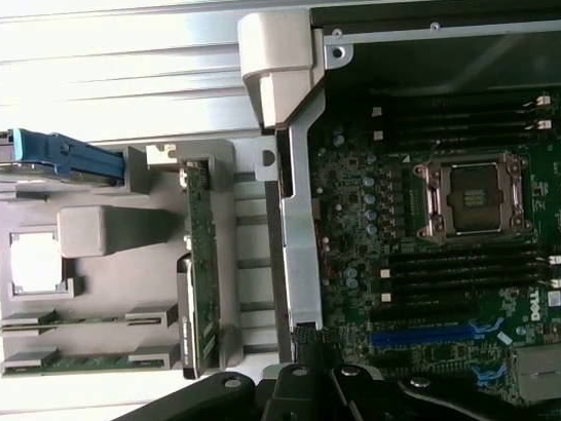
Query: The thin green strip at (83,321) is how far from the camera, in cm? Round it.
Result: Depth: 36cm.
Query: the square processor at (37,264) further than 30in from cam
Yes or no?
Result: No.
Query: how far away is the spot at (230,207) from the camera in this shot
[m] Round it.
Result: Somewhere near 0.37m.
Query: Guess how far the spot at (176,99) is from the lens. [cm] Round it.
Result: Depth: 38cm.
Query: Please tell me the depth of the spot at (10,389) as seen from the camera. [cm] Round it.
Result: The depth is 38cm.
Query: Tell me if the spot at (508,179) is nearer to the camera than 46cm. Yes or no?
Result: Yes.
